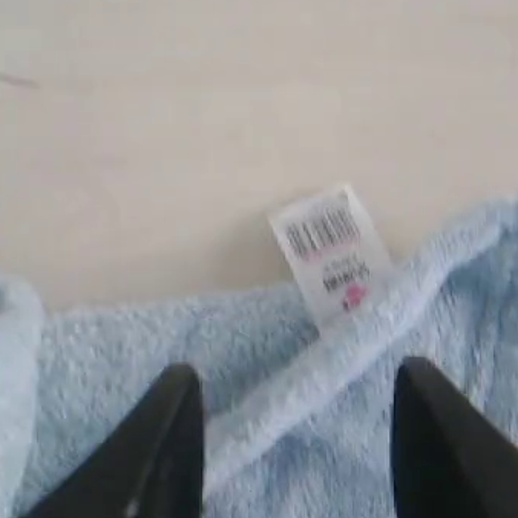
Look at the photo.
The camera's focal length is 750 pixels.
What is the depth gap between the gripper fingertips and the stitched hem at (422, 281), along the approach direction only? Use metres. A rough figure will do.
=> The stitched hem at (422, 281): 0.10 m.
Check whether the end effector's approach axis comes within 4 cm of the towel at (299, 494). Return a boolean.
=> False
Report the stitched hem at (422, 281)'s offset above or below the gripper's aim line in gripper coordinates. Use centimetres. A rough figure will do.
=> It's 3 cm down.
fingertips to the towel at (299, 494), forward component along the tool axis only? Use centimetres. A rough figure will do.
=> About 7 cm along the axis.
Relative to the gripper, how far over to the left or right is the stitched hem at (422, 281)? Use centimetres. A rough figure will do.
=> 4 cm right or so.
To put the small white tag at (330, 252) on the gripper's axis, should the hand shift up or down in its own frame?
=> It's down in the gripper's frame.
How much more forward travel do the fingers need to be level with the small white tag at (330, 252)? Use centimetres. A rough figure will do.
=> About 11 cm, forward only.
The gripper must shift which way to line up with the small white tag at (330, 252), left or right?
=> Confirmed: right.
